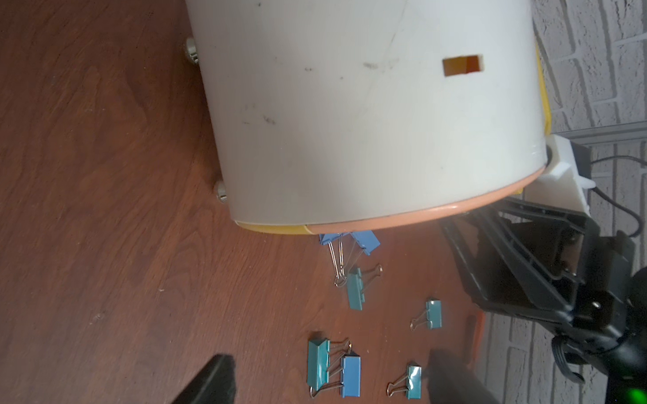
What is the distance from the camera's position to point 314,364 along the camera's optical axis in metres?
0.380

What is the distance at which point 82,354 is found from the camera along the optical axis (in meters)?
0.240

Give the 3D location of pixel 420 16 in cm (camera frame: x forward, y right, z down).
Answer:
(12.6, 4.3, -7.6)

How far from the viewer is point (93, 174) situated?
24.0 centimetres

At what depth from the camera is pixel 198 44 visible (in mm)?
194

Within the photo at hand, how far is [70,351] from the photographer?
0.774 ft

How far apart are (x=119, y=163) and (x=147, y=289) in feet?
0.337

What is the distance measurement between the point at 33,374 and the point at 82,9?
0.254 meters

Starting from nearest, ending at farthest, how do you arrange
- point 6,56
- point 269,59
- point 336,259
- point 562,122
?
point 269,59
point 6,56
point 336,259
point 562,122

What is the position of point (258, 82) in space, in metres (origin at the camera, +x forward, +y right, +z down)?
(0.153, -0.033, -0.058)

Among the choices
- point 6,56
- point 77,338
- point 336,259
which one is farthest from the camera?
point 336,259

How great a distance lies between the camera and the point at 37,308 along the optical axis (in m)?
0.223

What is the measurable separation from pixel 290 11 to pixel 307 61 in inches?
0.88

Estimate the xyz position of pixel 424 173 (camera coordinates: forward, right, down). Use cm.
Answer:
(13.5, 4.7, -1.3)

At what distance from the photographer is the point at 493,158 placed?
14.2 cm

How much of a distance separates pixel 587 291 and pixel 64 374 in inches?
14.92

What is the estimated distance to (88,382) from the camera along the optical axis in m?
0.243

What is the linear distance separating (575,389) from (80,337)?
0.856m

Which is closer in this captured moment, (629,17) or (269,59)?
(269,59)

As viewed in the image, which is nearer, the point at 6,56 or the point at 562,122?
the point at 6,56

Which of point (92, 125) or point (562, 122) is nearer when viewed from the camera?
point (92, 125)

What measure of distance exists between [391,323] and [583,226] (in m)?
0.345

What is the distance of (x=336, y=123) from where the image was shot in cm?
13.8
